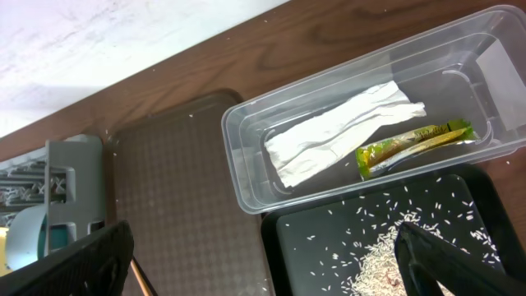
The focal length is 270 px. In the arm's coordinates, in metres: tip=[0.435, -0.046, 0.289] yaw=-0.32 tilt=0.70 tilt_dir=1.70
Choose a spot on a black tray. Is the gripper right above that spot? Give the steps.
Black tray: at (297, 253)
Where the gripper would land: (335, 210)
Error right in the picture: about -0.055 m
Error up in the picture: about -0.059 m
Picture right, in the arm's axes = (cos(yaw), sin(yaw)) = (cos(-0.32), sin(-0.32)) = (0.949, -0.315)
Picture up, in the arm's axes = (-sin(yaw), cos(yaw)) = (0.315, 0.949)
Move = error right * picture right + error up * picture up = -0.055 * (0.949, -0.315) + (-0.059) * (0.315, 0.949) = (-0.071, -0.039) m
New position = tip + move = (0.435, -0.046) + (-0.071, -0.039) = (0.364, -0.085) m
Distance to move = sqrt((-0.071)^2 + (-0.039)^2) = 0.081 m
Lined up (within 0.02 m)? 0.081 >= 0.02, so no
